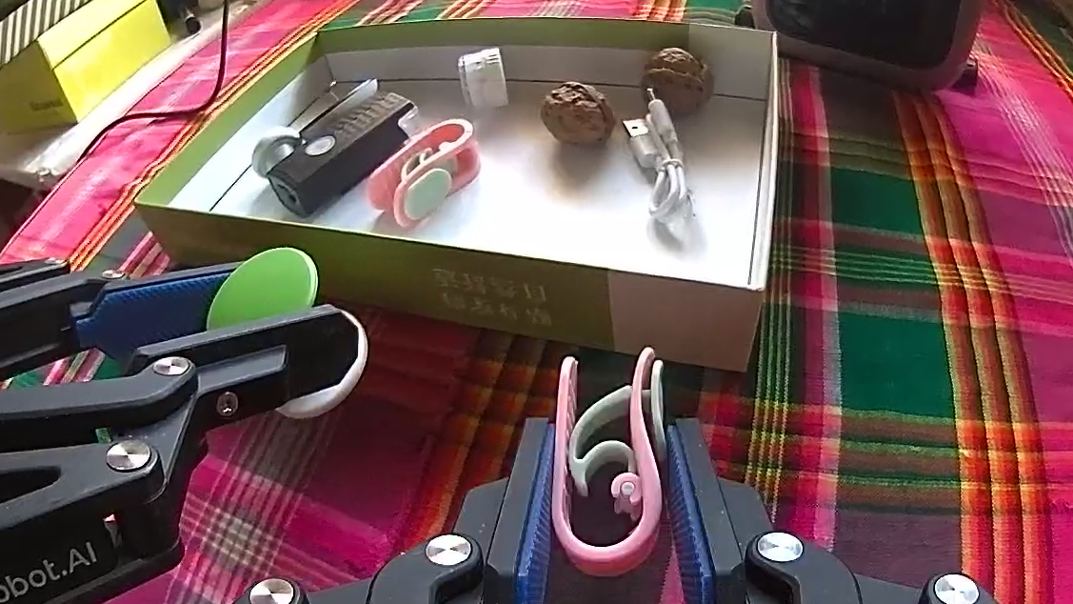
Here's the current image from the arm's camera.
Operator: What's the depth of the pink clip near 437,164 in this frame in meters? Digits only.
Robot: 0.203
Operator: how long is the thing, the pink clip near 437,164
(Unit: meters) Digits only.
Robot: 0.046
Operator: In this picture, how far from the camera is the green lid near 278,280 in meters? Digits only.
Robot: 0.122
